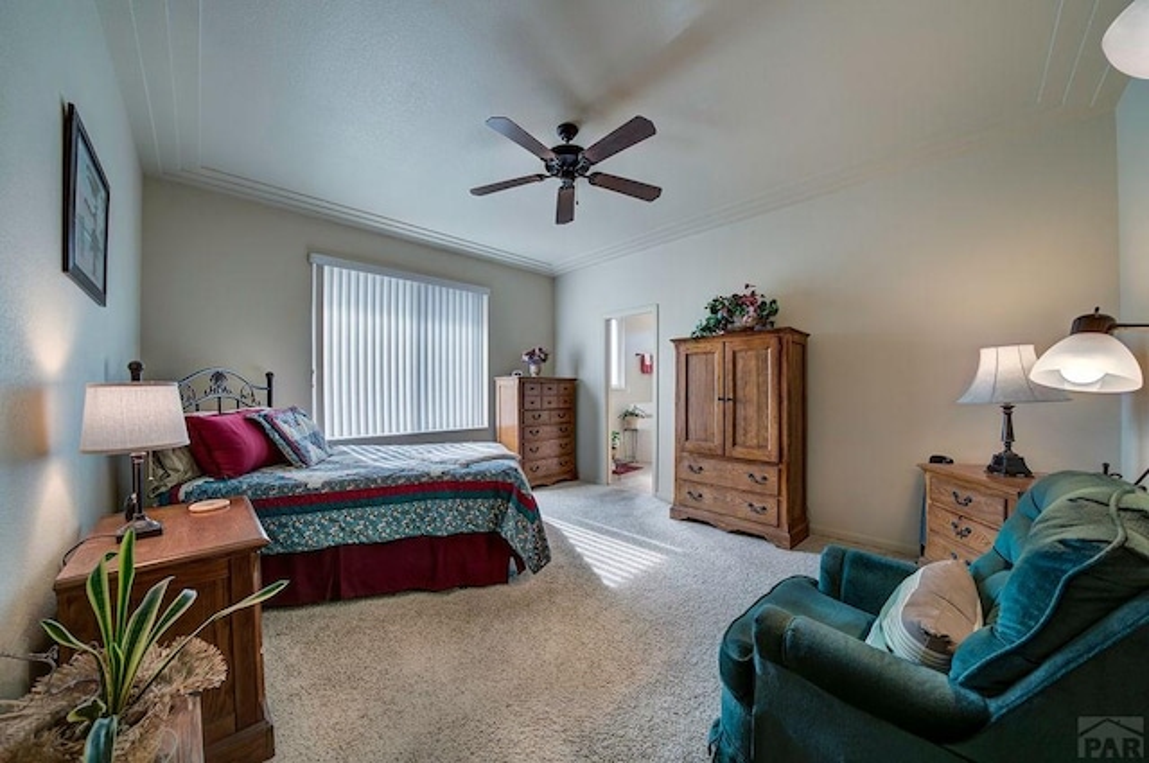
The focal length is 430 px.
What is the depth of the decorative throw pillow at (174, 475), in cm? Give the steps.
Endpoints: (147, 485), (197, 465)
Actual span ≈ 29.1 cm
Span in the image = √((197 - 147)² + (485 - 465)²) = 54 px
Depth = focal length × actual span / span in the image = 430 × 29.1 / 54 = 231.7 cm
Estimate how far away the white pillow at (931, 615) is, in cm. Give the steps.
Endpoints: (967, 565), (893, 655)
Actual span ≈ 30.6 cm
Span in the image = √((967 - 893)² + (655 - 565)²) = 117 px
Depth = focal length × actual span / span in the image = 430 × 30.6 / 117 = 112.5 cm
